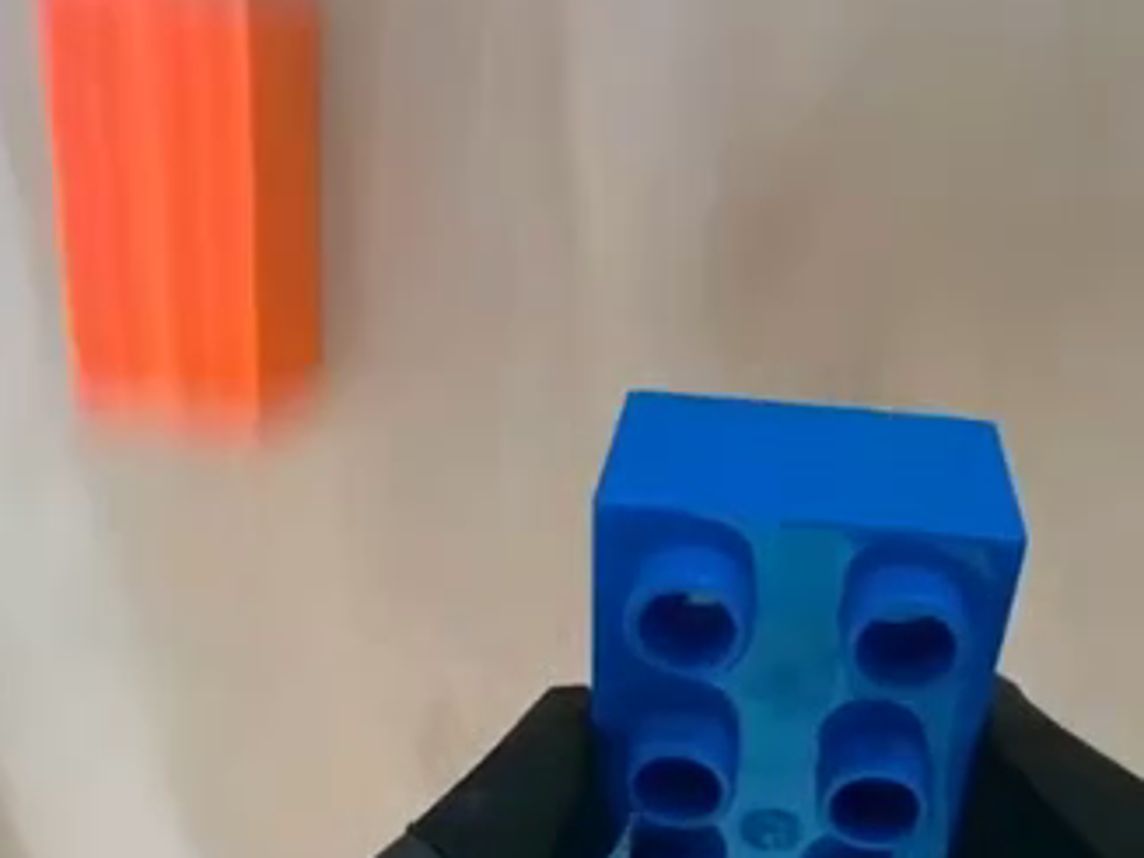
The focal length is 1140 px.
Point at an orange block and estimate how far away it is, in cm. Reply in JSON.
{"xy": [173, 22], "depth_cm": 14.0}
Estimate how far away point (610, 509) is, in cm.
8.1
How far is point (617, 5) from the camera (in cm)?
14.7
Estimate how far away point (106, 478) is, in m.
0.189
